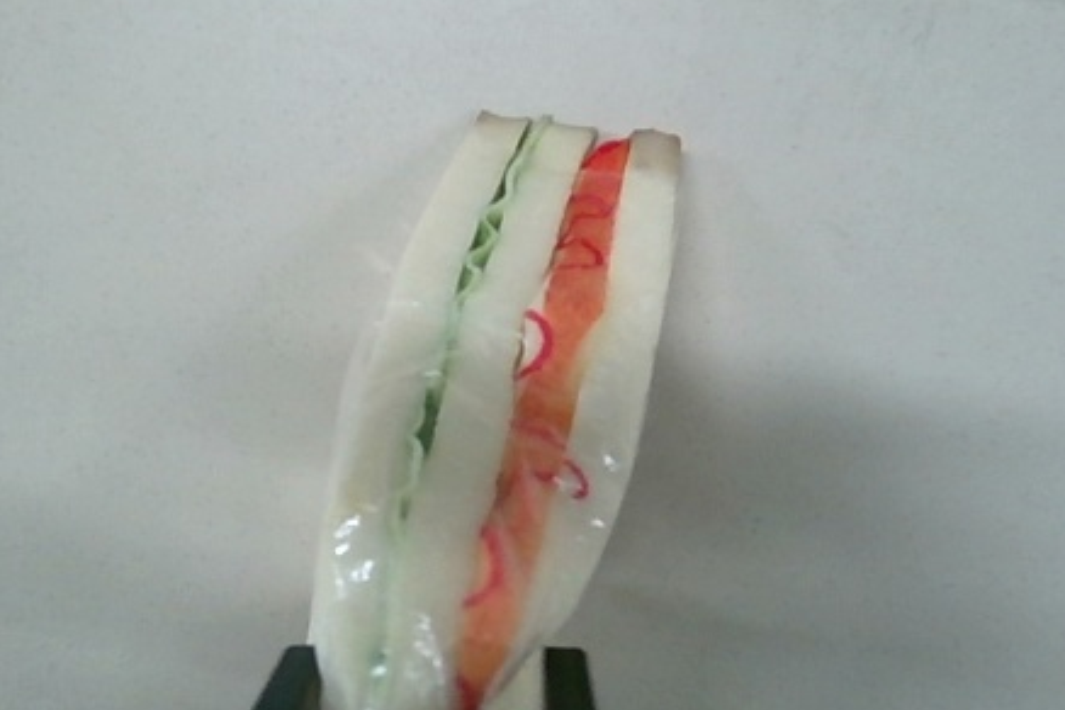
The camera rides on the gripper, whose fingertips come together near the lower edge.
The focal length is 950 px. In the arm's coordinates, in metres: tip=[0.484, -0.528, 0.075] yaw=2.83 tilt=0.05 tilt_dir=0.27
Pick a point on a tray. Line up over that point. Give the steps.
Tray: pixel (166, 52)
Going straight down, the gripper lands at: (440, 693)
Error right in the picture: about -0.065 m
Error up in the picture: about 0.117 m
Picture right, in the arm's axes = (cos(yaw), sin(yaw)) = (cos(2.83), sin(2.83)) = (-0.952, 0.307)
Picture up, in the arm's axes = (-sin(yaw), cos(yaw)) = (-0.307, -0.952)
Move = error right * picture right + error up * picture up = -0.065 * (-0.952, 0.307) + 0.117 * (-0.307, -0.952) = (0.026, -0.131) m
Target = tip + move = (0.484, -0.528) + (0.026, -0.131) = (0.510, -0.659) m
Distance to move = sqrt(0.026^2 + (-0.131)^2) = 0.134 m
Already lined up (within 0.02 m)? 0.134 >= 0.02, so no
